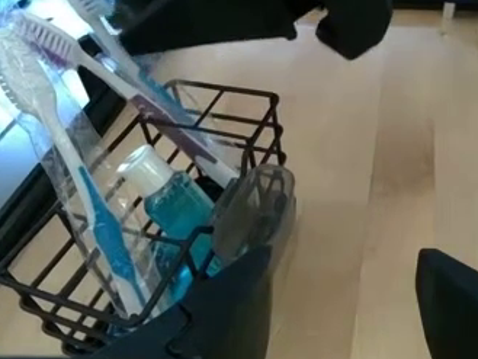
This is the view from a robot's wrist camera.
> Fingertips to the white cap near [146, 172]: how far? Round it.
15 centimeters
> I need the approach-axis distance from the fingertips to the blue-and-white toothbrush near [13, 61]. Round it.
7 centimeters
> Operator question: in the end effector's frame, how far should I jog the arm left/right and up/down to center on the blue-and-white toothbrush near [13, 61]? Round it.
11 centimeters left / 4 centimeters up
